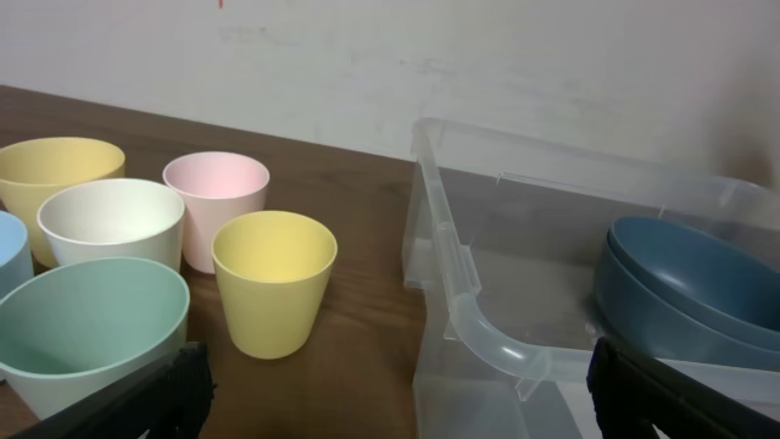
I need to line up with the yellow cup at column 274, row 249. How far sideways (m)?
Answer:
0.09 m left
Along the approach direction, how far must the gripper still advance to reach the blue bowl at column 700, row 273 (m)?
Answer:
0.26 m
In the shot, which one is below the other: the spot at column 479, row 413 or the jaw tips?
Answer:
the spot at column 479, row 413
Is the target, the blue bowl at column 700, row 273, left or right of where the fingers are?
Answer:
right
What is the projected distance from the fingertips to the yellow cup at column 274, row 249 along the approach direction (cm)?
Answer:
18 cm
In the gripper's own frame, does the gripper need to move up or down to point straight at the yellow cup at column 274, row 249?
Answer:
down
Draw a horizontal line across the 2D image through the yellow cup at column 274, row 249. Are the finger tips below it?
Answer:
yes
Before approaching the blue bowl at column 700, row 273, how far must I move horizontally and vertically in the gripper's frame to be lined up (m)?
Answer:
0.31 m right, 0.15 m down
